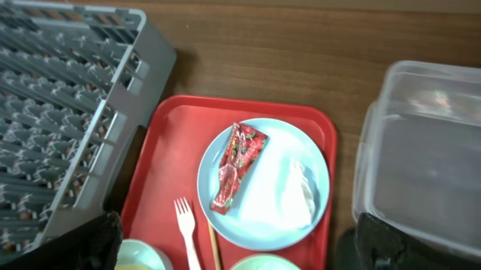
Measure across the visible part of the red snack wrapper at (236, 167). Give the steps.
Actual span ≈ 13.3 cm
Opposite edges: (220, 213), (251, 128)
Span in the image = sqrt((251 - 220)^2 + (213 - 128)^2) = 90 px
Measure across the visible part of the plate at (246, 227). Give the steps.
Actual span ≈ 18.5 cm
Opposite edges: (198, 184), (328, 184)
Span in the image = 328 - 198 = 130 px
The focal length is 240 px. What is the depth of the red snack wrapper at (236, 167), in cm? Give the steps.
Depth = focal length * actual span / span in the image = 240 * 13.3 / 90 = 35.5 cm
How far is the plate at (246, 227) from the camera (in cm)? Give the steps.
Depth = focal length * actual span / span in the image = 240 * 18.5 / 130 = 34.2 cm
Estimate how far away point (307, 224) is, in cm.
31.4
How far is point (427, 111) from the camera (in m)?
0.341
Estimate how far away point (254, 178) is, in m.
0.361
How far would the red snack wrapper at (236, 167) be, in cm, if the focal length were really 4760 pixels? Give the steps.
Depth = focal length * actual span / span in the image = 4760 * 13.3 / 90 = 703.4 cm
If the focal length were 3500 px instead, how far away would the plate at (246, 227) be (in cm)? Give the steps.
Depth = focal length * actual span / span in the image = 3500 * 18.5 / 130 = 498.1 cm
